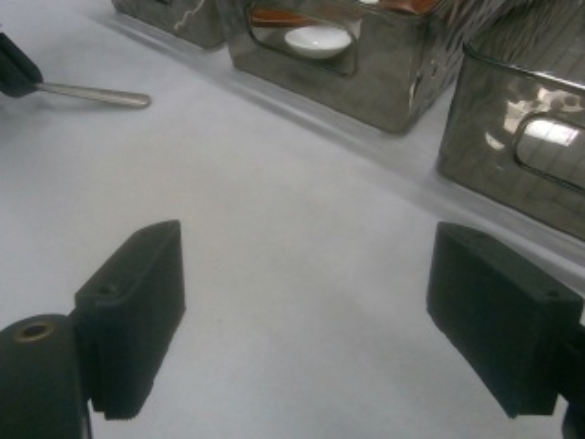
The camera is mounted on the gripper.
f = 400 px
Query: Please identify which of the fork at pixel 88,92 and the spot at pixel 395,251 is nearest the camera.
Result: The spot at pixel 395,251
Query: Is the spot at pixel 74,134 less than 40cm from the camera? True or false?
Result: True
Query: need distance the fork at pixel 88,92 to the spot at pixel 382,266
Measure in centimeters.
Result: Approximately 25.0cm
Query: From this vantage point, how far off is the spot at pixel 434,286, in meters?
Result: Approximately 0.104m
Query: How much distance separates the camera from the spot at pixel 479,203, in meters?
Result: Approximately 0.215m
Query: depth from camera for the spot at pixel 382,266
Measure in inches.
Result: Approximately 7.9in
